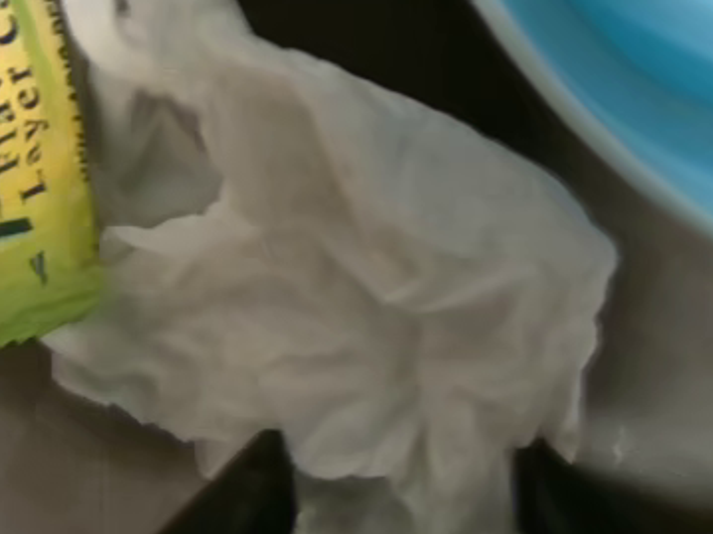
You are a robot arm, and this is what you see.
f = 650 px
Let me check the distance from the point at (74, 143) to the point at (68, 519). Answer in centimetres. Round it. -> About 7 centimetres
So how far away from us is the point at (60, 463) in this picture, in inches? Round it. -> About 4 inches
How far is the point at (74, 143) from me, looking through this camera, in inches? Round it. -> About 4 inches
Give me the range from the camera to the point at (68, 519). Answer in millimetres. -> About 116 millimetres
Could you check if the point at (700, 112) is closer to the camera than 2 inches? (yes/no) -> No
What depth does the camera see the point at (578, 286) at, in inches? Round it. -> About 4 inches
